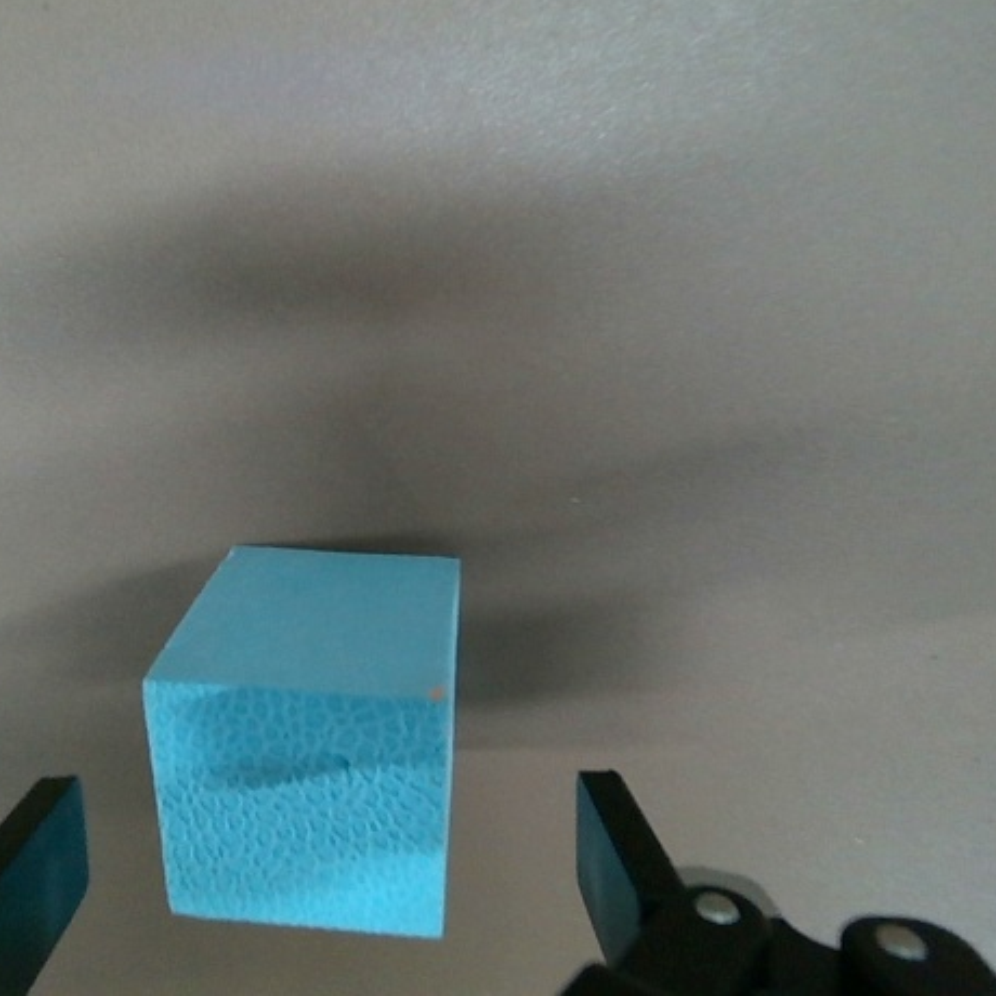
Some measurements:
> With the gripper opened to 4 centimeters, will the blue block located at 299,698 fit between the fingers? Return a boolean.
false
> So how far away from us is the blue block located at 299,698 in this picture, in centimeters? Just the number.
15.9
